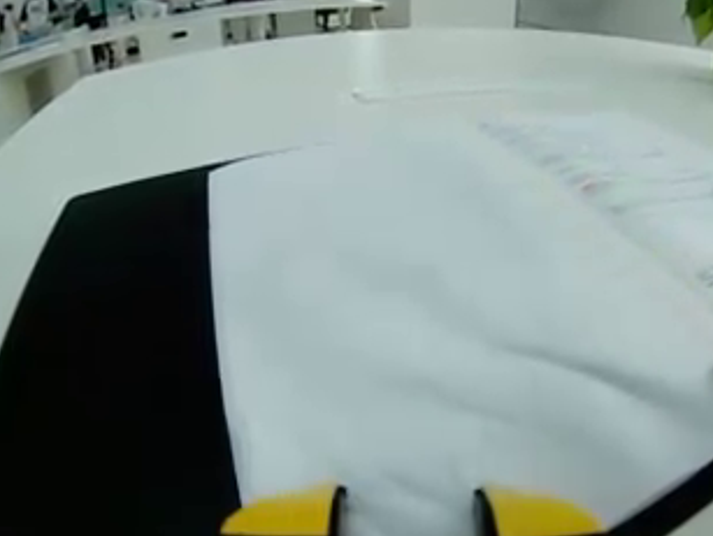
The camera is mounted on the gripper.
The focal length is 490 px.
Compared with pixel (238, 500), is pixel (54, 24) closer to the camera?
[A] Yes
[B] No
B
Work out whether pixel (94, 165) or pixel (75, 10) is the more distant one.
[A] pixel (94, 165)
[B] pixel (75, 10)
B
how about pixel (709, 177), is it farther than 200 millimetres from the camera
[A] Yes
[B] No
A
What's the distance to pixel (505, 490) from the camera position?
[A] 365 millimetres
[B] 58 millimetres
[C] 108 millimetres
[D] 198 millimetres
C
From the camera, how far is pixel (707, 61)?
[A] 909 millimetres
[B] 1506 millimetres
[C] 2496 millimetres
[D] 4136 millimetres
A
